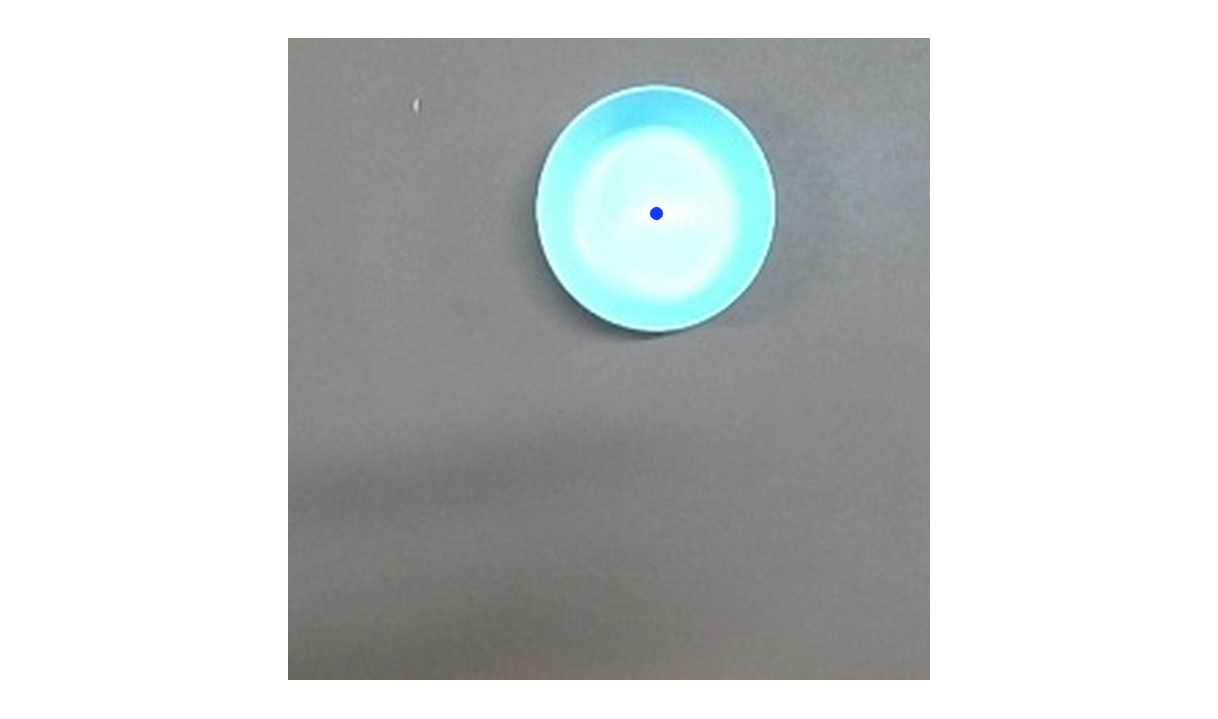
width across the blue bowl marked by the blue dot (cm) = 12
